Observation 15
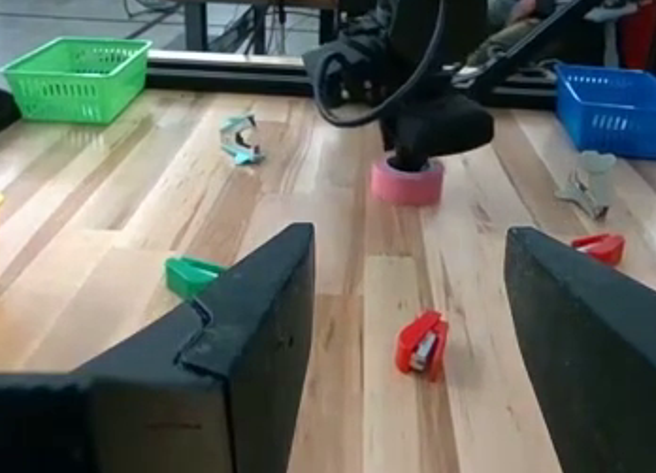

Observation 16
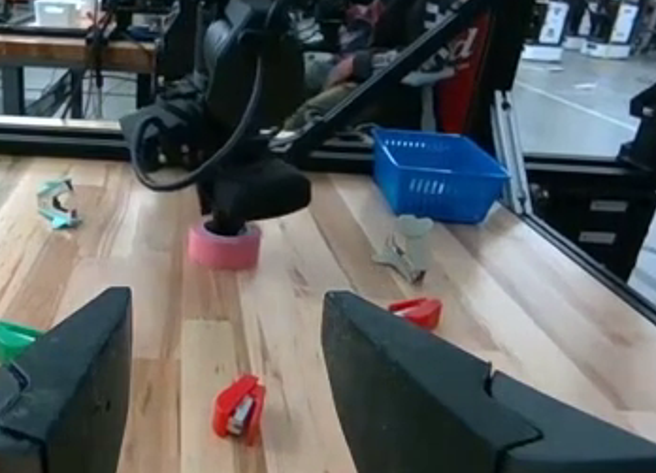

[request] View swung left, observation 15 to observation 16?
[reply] no
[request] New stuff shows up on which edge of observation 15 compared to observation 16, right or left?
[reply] left
